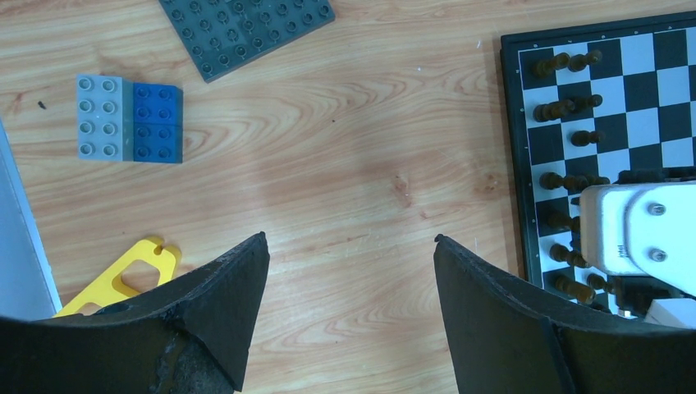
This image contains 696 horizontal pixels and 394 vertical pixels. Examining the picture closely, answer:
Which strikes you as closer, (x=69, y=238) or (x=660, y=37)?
(x=69, y=238)

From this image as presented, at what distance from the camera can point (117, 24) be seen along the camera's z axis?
0.971ft

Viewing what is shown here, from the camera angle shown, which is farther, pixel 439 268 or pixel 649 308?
pixel 649 308

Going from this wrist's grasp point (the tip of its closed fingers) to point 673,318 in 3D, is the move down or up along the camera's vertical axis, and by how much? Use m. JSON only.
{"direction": "down", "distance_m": 0.045}

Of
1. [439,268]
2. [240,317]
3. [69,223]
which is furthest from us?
[69,223]

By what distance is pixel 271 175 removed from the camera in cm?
32.6

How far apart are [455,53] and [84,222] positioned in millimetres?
371

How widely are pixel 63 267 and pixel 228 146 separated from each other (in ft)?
0.588

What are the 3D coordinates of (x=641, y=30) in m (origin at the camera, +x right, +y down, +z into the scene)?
(0.278, -0.164, 0.339)

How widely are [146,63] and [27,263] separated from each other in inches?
7.79

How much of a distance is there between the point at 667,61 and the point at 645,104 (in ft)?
0.155

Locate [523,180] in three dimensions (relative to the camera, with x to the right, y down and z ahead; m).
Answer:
(0.161, -0.019, 0.337)

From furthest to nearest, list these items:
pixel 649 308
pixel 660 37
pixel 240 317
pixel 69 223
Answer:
pixel 660 37 → pixel 69 223 → pixel 649 308 → pixel 240 317

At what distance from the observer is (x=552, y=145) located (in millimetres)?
338

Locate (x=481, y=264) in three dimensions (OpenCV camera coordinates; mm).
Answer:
(39, 20, 109)

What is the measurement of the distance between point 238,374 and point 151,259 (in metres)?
0.237

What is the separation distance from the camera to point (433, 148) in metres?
0.344

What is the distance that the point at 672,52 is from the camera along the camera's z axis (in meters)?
0.346

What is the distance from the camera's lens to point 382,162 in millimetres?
339

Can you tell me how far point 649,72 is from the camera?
0.345 meters

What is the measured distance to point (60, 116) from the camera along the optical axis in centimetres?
29.7

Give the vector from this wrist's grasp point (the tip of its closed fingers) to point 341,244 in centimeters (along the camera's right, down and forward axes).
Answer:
(-1.1, 2.5, 19.1)

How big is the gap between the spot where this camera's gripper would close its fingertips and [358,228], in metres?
0.192

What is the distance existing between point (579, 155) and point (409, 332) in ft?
0.792

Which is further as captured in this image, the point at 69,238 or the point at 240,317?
the point at 69,238

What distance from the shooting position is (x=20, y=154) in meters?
0.296

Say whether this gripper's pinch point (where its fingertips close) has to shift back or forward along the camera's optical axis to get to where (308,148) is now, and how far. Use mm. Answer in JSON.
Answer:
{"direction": "forward", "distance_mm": 178}
